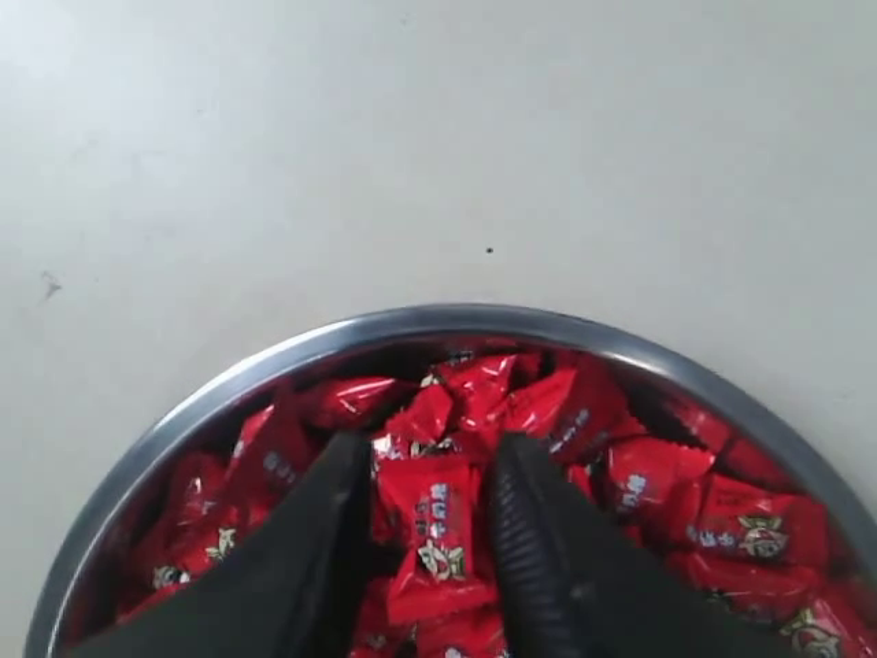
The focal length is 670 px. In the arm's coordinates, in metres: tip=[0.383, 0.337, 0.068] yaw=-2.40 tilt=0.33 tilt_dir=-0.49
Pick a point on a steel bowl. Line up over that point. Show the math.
Steel bowl: at (74, 603)
Going straight down, the gripper lands at: (455, 410)
Gap right in the picture ≈ -0.098 m
Gap up in the picture ≈ -0.052 m
Picture right, in the arm's axes = (cos(yaw), sin(yaw)) = (cos(-2.40), sin(-2.40)) = (-0.737, -0.675)
Picture up, in the arm's axes = (-sin(yaw), cos(yaw)) = (0.675, -0.737)
Move = gap right × picture right + gap up × picture up = -0.098 × (-0.737, -0.675) + (-0.052) × (0.675, -0.737) = (0.037, 0.104) m
Target = tip + move = (0.383, 0.337) + (0.037, 0.104) = (0.420, 0.441) m
Length of the move = √(0.037² + 0.104²) = 0.110 m
Lined up already (within 0.02 m)? 0.110 ≥ 0.02, so no
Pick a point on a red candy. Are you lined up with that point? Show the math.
Red candy: at (717, 514)
Going straight down, the gripper lands at: (455, 410)
Gap right in the picture ≈ 0.069 m
Gap up in the picture ≈ -0.027 m
Picture right, in the arm's axes = (cos(yaw), sin(yaw)) = (cos(-2.40), sin(-2.40)) = (-0.737, -0.675)
Picture up, in the arm's axes = (-sin(yaw), cos(yaw)) = (0.675, -0.737)
Move = gap right × picture right + gap up × picture up = 0.069 × (-0.737, -0.675) + (-0.027) × (0.675, -0.737) = (-0.069, -0.027) m
Target = tip + move = (0.383, 0.337) + (-0.069, -0.027) = (0.314, 0.310) m
Length of the move = √((-0.069)² + (-0.027)²) = 0.074 m
Lined up (within 0.02 m)? 0.074 ≥ 0.02, so no
